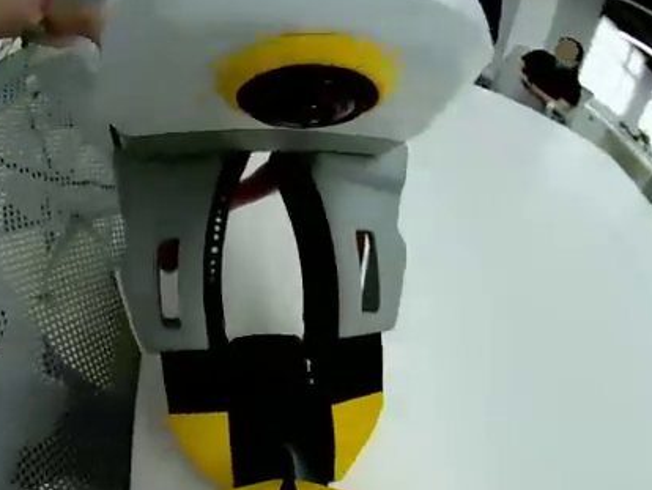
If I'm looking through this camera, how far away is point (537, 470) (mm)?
Close to 131 millimetres.
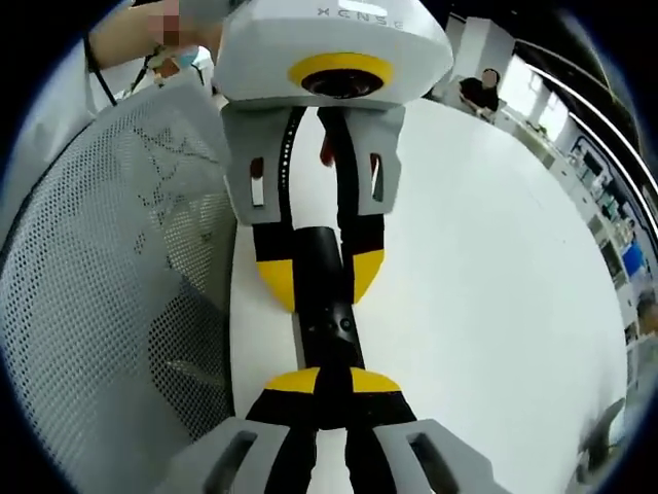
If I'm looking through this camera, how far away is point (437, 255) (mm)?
Close to 191 millimetres.
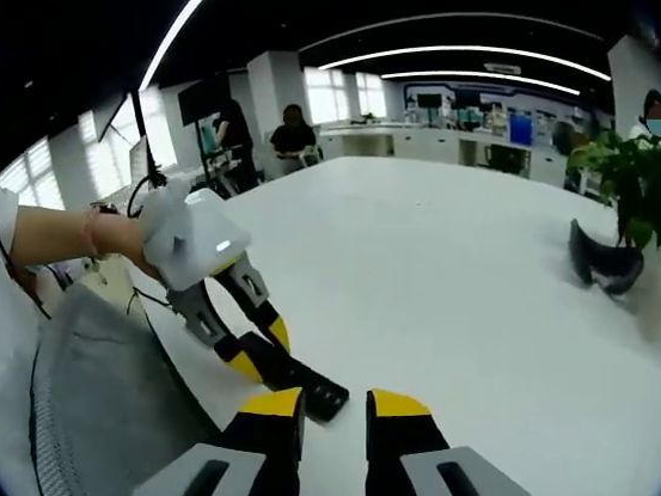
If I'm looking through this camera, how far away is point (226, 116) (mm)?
Close to 2113 millimetres.
